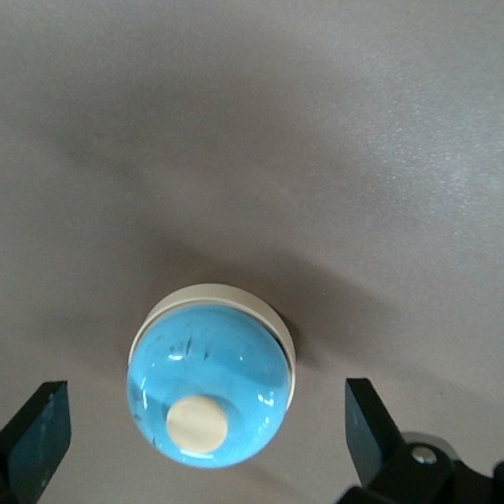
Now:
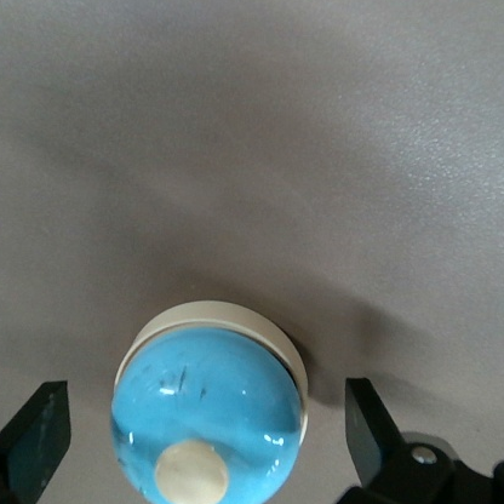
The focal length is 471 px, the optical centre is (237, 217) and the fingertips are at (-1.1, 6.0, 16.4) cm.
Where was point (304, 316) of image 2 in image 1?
[291, 295]
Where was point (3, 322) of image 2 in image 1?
[29, 305]
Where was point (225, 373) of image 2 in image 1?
[224, 341]
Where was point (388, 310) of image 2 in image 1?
[362, 290]
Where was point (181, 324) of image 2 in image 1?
[186, 302]
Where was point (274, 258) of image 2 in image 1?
[265, 246]
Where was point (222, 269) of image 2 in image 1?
[221, 256]
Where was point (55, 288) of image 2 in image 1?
[76, 274]
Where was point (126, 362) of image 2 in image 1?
[140, 336]
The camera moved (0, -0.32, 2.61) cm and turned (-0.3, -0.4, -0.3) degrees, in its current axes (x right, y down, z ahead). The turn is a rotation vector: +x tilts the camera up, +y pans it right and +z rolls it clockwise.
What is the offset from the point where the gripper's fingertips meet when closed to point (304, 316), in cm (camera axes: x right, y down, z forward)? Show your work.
Match in image 1: (291, 295)
Lens distortion: small
Without the rotation = (291, 295) rotated by (0.3, 0.4, 0.3) degrees = (294, 293)
Parallax in y = 293 − 316 = -23 px
Pixels from centre = 293 − 217 = 76 px
Depth = (focal length × move down − pixels from centre × move ahead) / parallax = (471 × (-0.32) − 76 × 2.61) / (-23) = (-150.72 − 198.36) / (-23) = -349.08 / (-23) = 15.2 cm
Right of the camera = (x − centre x) × depth / focal length = (304 − 237) × 15.2 / 471 = 2.2 cm
Down from the camera = (y − centre y) × depth / focal length = (316 − 217) × 15.2 / 471 = 3.2 cm
Offset = (right, down, depth) − fingertips = (2.2, 3.2, 15.2) − (-1.1, 6.0, 16.4) = (3.3, -2.8, -1.2) cm
Would closing now pinch that exact spot? no
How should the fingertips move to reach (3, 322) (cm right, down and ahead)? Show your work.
Match in image 1: (29, 305)
Lens distortion: small
Without the rotation = (29, 305) rotated by (0.3, 0.4, 0.3) degrees = (33, 301)
Parallax in x = 33 − 3 = 30 px
Pixels from centre = 33 − 237 = -204 px
Depth = (focal length × move right − pixels from centre × move ahead) / parallax = (471 × 0 − (-204) × 2.61) / 30 = (0 − (-532.44)) / 30 = 532.44 / 30 = 17.7 cm
Right of the camera = (x − centre x) × depth / focal length = (3 − 237) × 17.7 / 471 = -8.8 cm
Down from the camera = (y − centre y) × depth / focal length = (322 − 217) × 17.7 / 471 = 3.9 cm
Offset = (right, down, depth) − fingertips = (-8.8, 3.9, 17.7) − (-1.1, 6.0, 16.4) = (-7.7, -2.1, 1.3) cm
Would closing now pinch that exact spot? no
